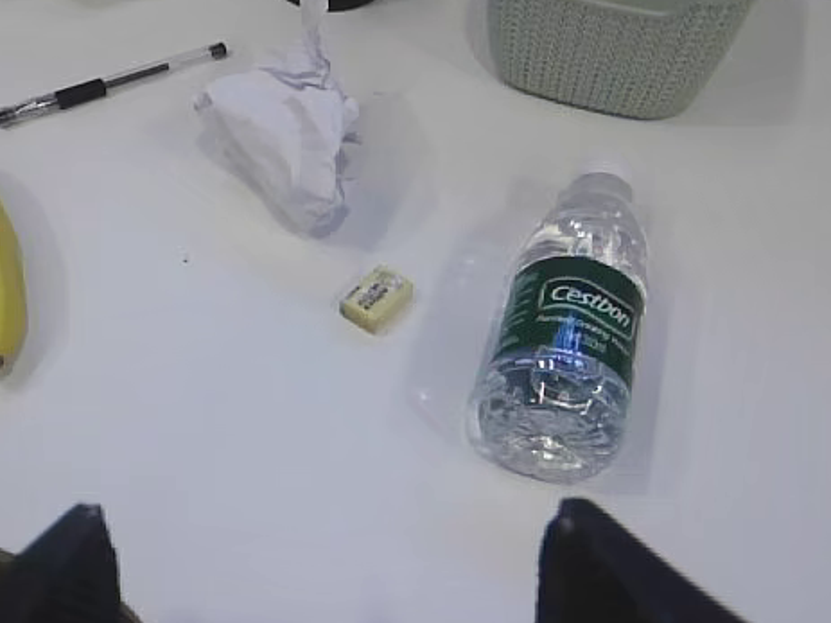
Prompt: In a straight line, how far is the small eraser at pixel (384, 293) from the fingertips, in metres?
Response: 0.315 m

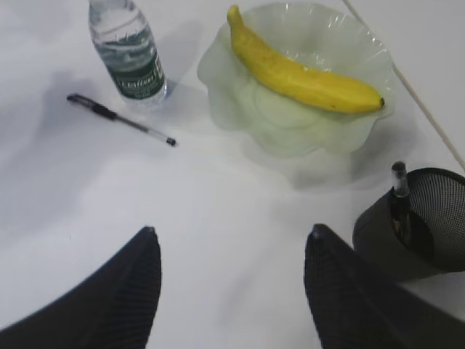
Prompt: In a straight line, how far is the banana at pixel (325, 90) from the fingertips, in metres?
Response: 0.321 m

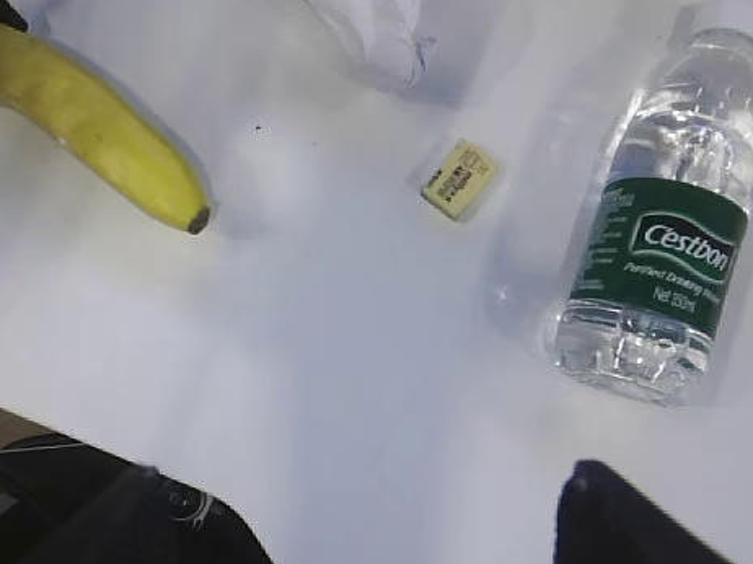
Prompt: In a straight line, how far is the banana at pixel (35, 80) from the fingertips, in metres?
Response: 0.312 m

